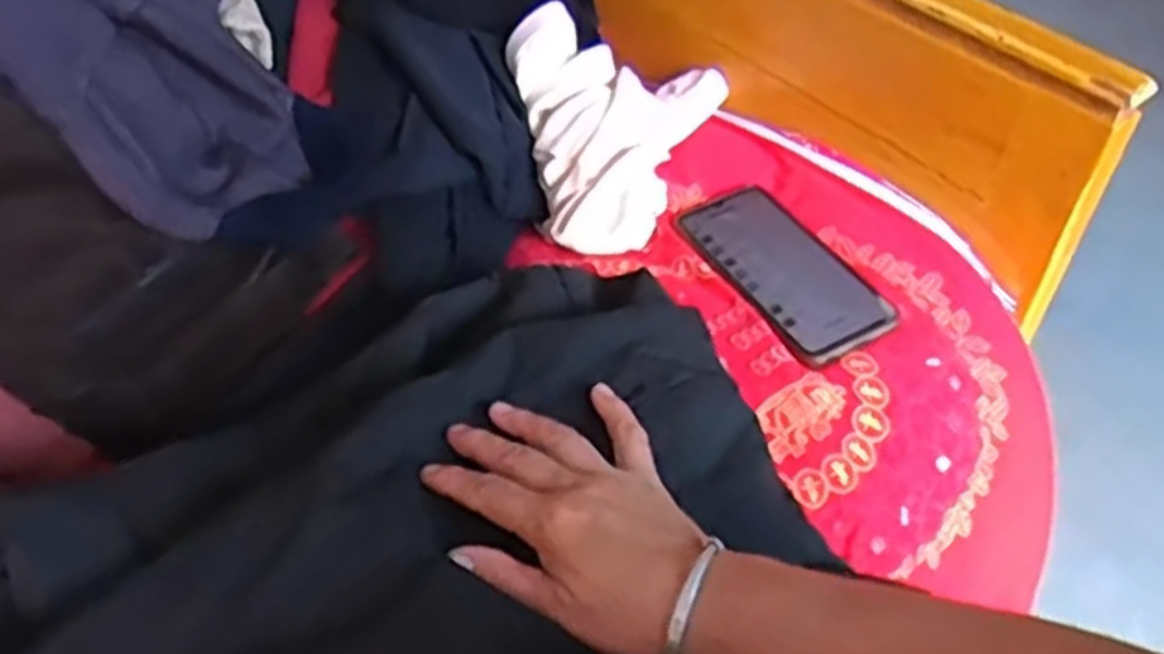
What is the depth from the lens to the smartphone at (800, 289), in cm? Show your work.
Edge pixels: (714, 199), (861, 345)
Actual size across the view ≈ 14.3 cm
Size in pixels = √((861 − 714)² + (345 − 199)²) = 207 px
Focal length ≈ 1010 px
Distance from the camera = focal length × actual size / size in pixels = 1010 × 14.3 / 207 = 69.8 cm
